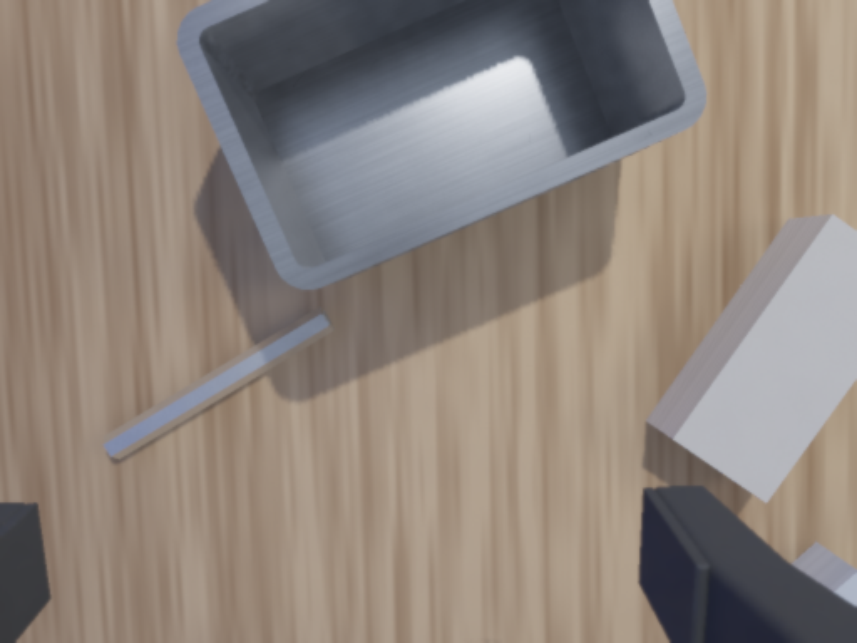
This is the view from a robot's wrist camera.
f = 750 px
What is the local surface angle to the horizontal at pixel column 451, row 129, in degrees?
Approximately 0 degrees
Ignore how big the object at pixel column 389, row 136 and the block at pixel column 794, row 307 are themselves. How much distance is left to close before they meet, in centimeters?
Approximately 5.1 cm
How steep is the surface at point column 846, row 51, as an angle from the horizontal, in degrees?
Approximately 0 degrees
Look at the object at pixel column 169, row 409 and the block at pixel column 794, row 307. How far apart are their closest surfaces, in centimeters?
Approximately 9.6 cm
